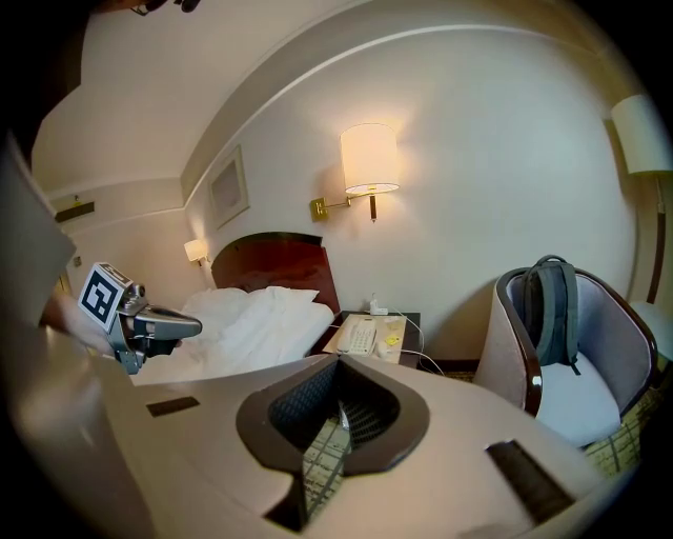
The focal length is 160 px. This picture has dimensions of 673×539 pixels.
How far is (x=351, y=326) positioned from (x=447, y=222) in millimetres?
698

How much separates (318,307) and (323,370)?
38.72 inches

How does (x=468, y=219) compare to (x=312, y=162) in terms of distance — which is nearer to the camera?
(x=468, y=219)

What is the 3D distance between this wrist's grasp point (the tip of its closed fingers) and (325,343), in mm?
753

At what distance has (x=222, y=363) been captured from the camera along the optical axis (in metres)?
0.513

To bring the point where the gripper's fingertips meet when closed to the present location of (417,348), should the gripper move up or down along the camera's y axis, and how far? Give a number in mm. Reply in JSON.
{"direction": "down", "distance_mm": 275}

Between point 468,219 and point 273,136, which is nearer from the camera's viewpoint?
point 468,219

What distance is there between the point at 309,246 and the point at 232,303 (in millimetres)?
769

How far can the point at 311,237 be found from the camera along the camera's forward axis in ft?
3.398

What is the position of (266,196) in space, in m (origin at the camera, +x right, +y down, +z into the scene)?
(-0.546, -0.601, 1.127)

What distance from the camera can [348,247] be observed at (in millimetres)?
950

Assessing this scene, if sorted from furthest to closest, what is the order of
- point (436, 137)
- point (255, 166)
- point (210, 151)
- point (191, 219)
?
point (191, 219)
point (210, 151)
point (255, 166)
point (436, 137)

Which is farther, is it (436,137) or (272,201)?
(272,201)

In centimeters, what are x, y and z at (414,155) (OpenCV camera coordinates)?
(38.8, -57.6, 63.0)

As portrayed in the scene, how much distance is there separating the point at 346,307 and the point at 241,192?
1386 millimetres

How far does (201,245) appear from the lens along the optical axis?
1948 millimetres

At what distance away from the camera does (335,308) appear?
111.9cm

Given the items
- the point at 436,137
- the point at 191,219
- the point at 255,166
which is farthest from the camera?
the point at 191,219

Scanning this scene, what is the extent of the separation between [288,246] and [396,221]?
0.769 metres

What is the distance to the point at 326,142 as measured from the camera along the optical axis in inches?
31.35

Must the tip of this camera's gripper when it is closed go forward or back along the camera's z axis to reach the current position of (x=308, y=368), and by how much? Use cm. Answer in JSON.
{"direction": "back", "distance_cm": 1.9}

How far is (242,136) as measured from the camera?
107.3 centimetres

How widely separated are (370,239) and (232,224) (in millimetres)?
1437

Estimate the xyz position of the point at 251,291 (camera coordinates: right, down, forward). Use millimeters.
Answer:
(-900, 200, 1584)

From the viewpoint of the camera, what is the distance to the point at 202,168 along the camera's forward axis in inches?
60.83

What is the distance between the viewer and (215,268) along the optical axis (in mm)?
1971

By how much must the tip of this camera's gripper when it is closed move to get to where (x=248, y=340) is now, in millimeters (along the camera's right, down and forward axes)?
(-394, 260, 539)
